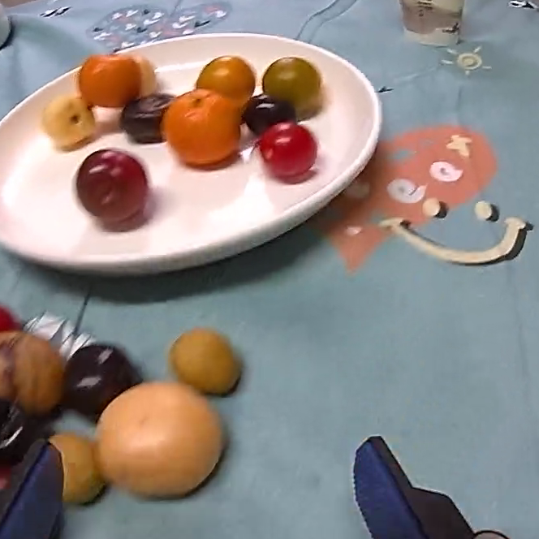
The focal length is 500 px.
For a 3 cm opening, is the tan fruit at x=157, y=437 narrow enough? no
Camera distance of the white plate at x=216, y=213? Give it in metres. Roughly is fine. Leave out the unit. 0.26
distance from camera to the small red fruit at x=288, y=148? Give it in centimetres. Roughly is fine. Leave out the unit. 25
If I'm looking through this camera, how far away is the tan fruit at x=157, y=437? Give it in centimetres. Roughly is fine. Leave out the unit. 16
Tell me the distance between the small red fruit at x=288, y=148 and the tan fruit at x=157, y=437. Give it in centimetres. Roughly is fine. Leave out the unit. 17
